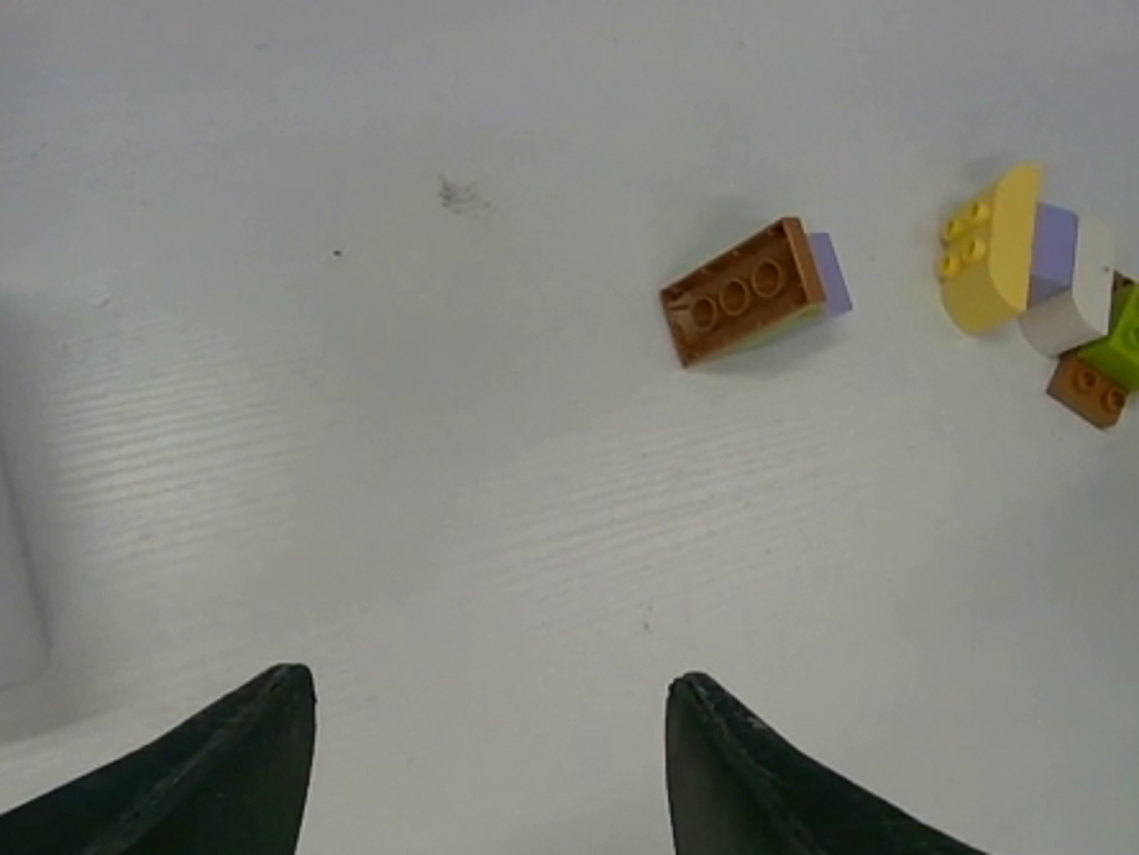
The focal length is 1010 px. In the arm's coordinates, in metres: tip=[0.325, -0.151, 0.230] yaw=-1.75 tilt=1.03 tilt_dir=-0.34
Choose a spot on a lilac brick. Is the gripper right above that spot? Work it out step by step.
Lilac brick: at (1055, 226)
Where the gripper would land: (354, 700)
Offset right in the image: about 0.270 m
Offset up in the image: about 0.189 m
Image right, in the arm's axes = (cos(yaw), sin(yaw)) = (cos(-1.75), sin(-1.75)) = (-0.178, -0.984)
Image up, in the arm's axes = (-sin(yaw), cos(yaw)) = (0.984, -0.178)
Move = offset right * image right + offset up * image up = 0.270 * (-0.178, -0.984) + 0.189 * (0.984, -0.178) = (0.138, -0.299) m
New position = tip + move = (0.325, -0.151) + (0.138, -0.299) = (0.463, -0.450) m
Length of the move = sqrt(0.138^2 + (-0.299)^2) = 0.329 m
Lined up (within 0.02 m)? 0.329 >= 0.02, so no
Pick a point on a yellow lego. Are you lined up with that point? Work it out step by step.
Yellow lego: at (986, 239)
Where the gripper would land: (354, 700)
Offset right in the image: about 0.239 m
Offset up in the image: about 0.182 m
Image right, in the arm's axes = (cos(yaw), sin(yaw)) = (cos(-1.75), sin(-1.75)) = (-0.178, -0.984)
Image up, in the arm's axes = (-sin(yaw), cos(yaw)) = (0.984, -0.178)
Move = offset right * image right + offset up * image up = 0.239 * (-0.178, -0.984) + 0.182 * (0.984, -0.178) = (0.137, -0.268) m
New position = tip + move = (0.325, -0.151) + (0.137, -0.268) = (0.462, -0.419) m
Length of the move = sqrt(0.137^2 + (-0.268)^2) = 0.301 m
Lined up (within 0.02 m)? 0.301 >= 0.02, so no
